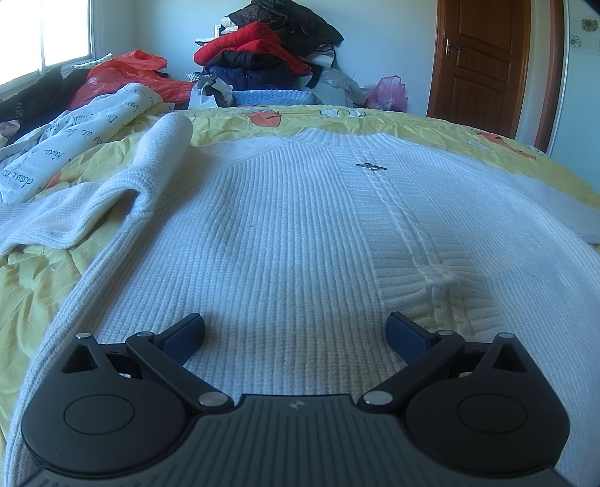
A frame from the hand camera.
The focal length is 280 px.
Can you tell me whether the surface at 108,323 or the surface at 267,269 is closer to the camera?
the surface at 108,323
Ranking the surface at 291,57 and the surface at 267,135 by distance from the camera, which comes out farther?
the surface at 291,57
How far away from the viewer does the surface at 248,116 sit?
41.4 cm
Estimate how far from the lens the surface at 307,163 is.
27.6 cm
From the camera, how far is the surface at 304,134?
35.4 cm
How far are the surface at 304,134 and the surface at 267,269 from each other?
25.8 cm
